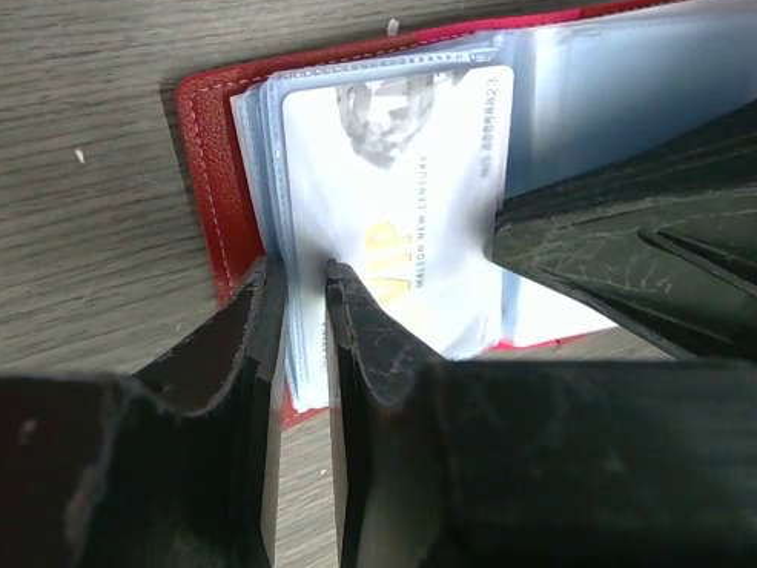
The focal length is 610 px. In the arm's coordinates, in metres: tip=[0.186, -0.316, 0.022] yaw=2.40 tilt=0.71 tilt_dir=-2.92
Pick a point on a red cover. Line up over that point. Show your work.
Red cover: at (204, 92)
Going straight down, the gripper lands at: (286, 261)
Error right in the image ≈ -0.021 m
Error up in the image ≈ 0.046 m
Image right, in the arm's axes = (cos(yaw), sin(yaw)) = (cos(2.40), sin(2.40)) = (-0.737, 0.675)
Image up, in the arm's axes = (-sin(yaw), cos(yaw)) = (-0.675, -0.737)
Move = error right · image right + error up · image up = -0.021 · (-0.737, 0.675) + 0.046 · (-0.675, -0.737) = (-0.016, -0.048) m
Goal = tip + move = (0.186, -0.316) + (-0.016, -0.048) = (0.170, -0.364) m
Length of the move = √((-0.016)² + (-0.048)²) = 0.051 m
Lined up before moving (within 0.02 m)? 0.051 ≥ 0.02, so no
